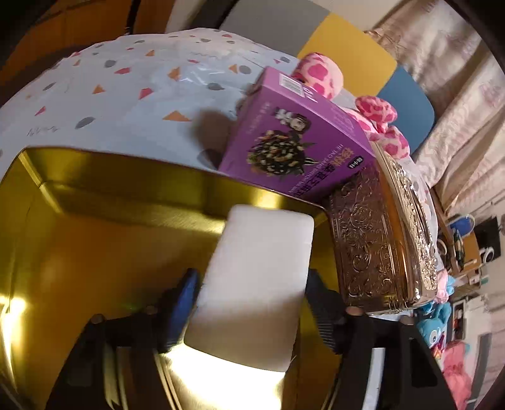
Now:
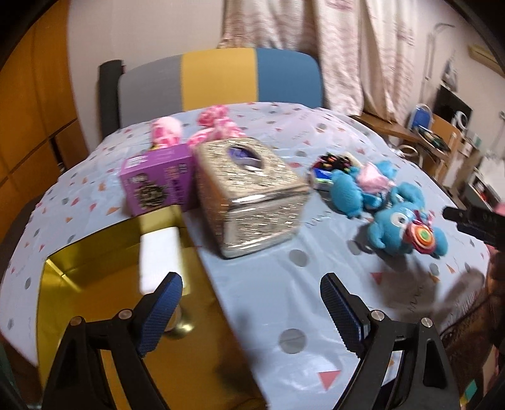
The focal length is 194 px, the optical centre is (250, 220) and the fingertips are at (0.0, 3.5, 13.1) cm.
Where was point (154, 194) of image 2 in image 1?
[286, 157]
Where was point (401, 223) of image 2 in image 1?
[432, 341]
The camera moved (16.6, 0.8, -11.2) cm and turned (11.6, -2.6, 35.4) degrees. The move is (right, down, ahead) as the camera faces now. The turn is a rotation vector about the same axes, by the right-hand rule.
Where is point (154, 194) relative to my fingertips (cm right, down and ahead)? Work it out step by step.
Match in image 1: (286, 157)
Lens distortion: too large to triangulate
Estimated depth ≈ 27.9 cm
Right of the camera ≈ -15.3 cm
Down from the camera ≈ -4.1 cm
Offset = (right, down, depth) - fingertips = (-15.3, -4.1, 27.9) - (0.0, 3.5, 13.1) = (-15.3, -7.6, 14.8) cm
Between the fingers? no
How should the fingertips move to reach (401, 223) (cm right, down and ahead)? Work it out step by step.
Match in image 1: (432, 341)
Lens distortion: too large to triangulate
Estimated depth ≈ 24.2 cm
Right of the camera ≈ 24.1 cm
Down from the camera ≈ 0.5 cm
Offset = (right, down, depth) - fingertips = (24.1, 0.5, 24.2) - (0.0, 3.5, 13.1) = (24.1, -3.0, 11.1) cm
Between the fingers? no
